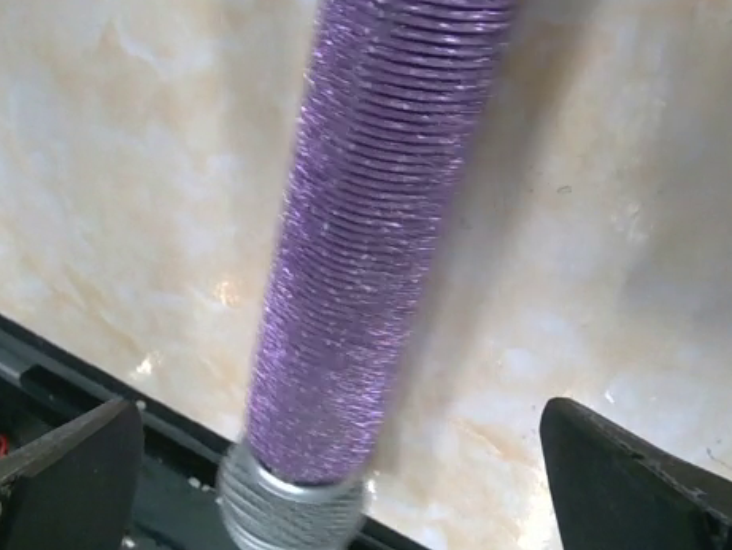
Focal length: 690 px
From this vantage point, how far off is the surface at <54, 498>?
Roughly 4.0 in.
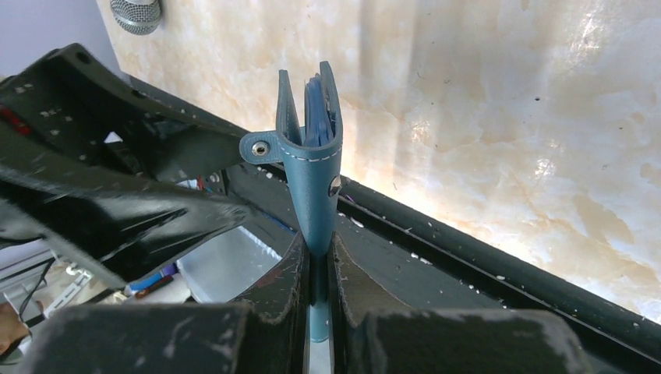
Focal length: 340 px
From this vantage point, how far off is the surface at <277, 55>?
Roughly 11.1 in.
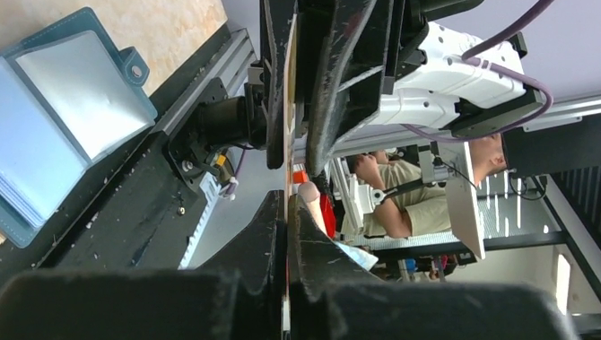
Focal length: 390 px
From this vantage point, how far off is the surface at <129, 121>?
Roughly 12.1 in.
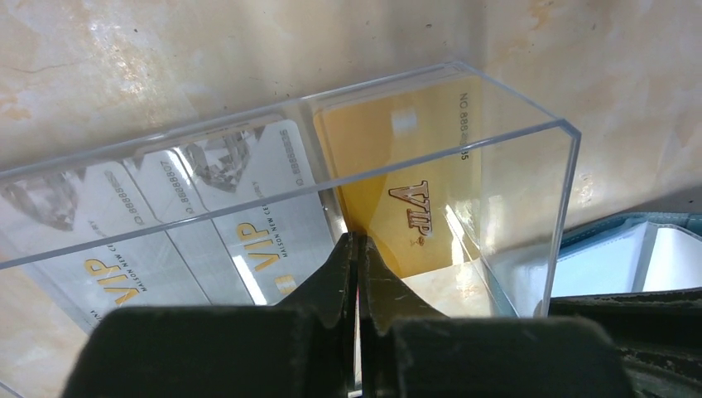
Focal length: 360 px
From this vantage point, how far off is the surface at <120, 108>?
Roughly 4.8 in.
